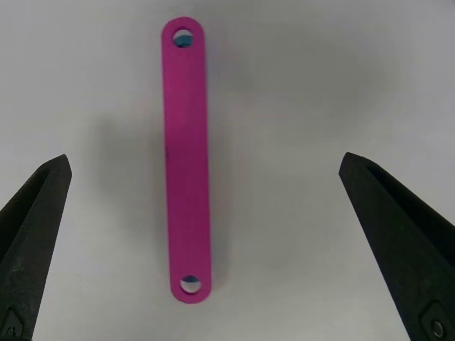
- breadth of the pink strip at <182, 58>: 1.9 cm
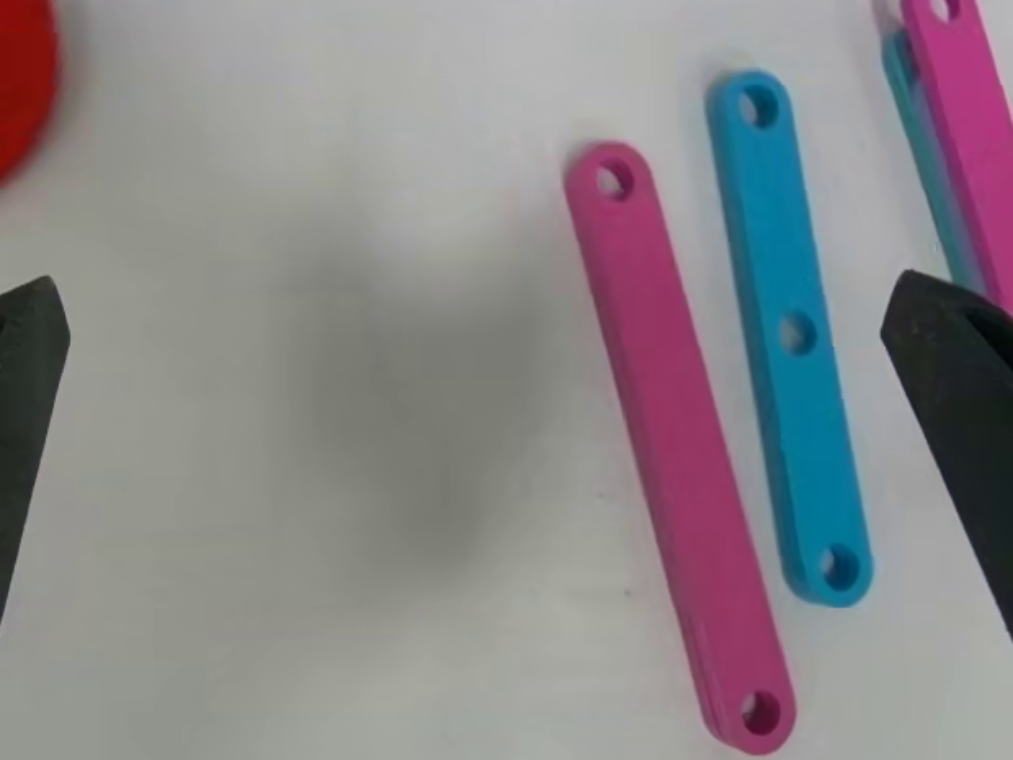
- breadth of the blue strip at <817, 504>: 1.8 cm
